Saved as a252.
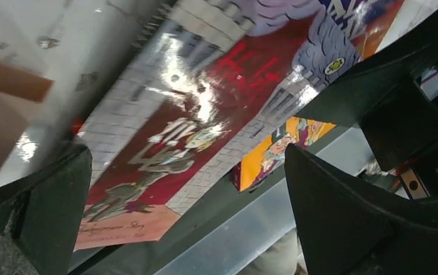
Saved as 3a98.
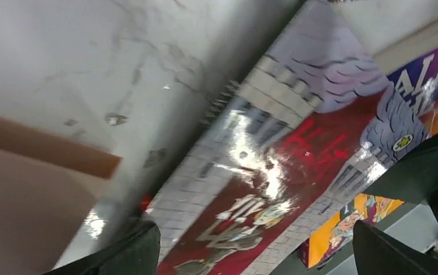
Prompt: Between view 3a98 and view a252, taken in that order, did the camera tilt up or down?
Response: down

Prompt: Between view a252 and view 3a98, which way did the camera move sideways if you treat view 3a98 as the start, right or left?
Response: right

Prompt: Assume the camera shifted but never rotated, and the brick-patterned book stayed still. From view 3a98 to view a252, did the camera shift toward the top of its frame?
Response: no

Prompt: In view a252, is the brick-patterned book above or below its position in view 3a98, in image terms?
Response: above

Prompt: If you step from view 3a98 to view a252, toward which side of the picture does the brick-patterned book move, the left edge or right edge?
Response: left edge

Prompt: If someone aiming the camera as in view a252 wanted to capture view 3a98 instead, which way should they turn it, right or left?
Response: left

